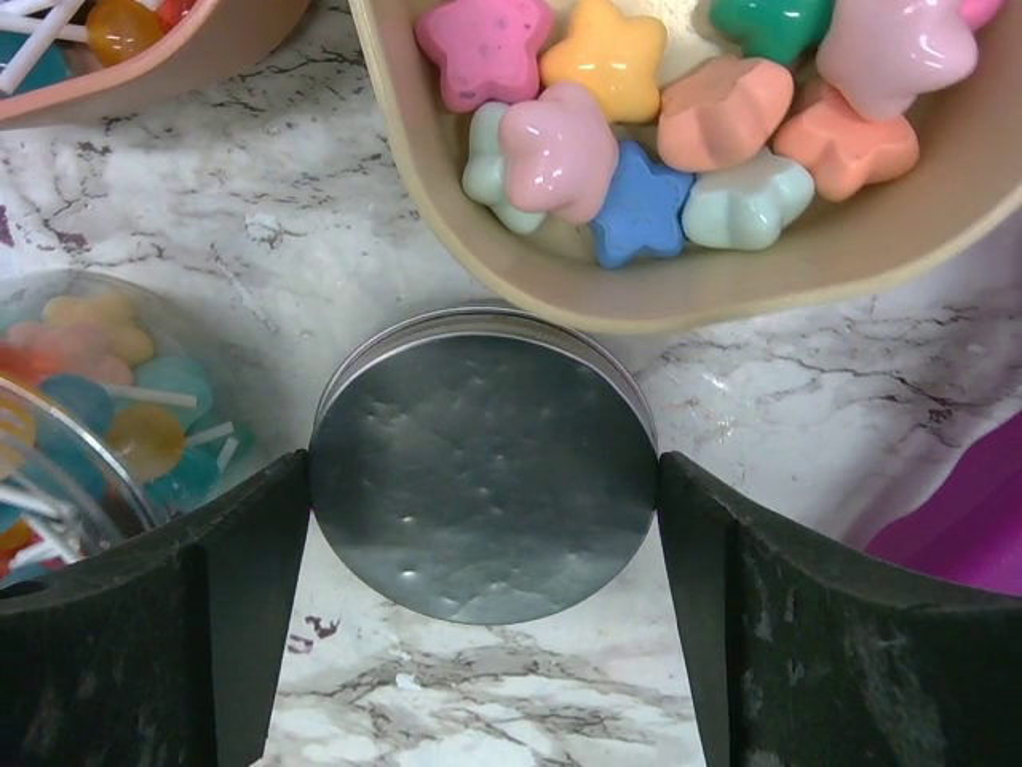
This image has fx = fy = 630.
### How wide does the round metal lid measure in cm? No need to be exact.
8 cm

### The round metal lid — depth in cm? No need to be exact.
14 cm

